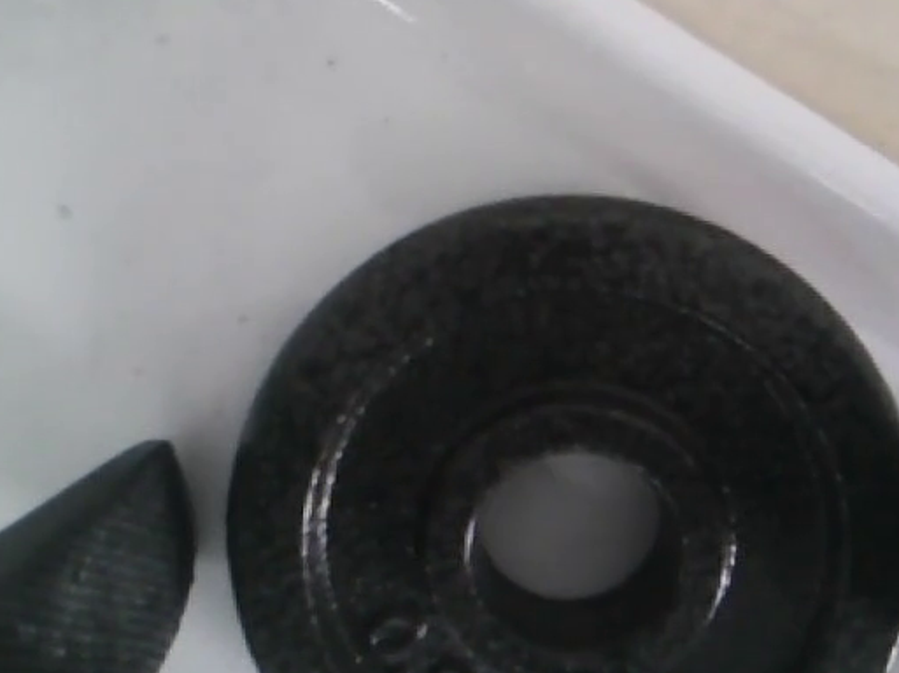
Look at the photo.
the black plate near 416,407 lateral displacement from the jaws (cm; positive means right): -1.6
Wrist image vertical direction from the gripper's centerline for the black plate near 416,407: up
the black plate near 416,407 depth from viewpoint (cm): 10.5
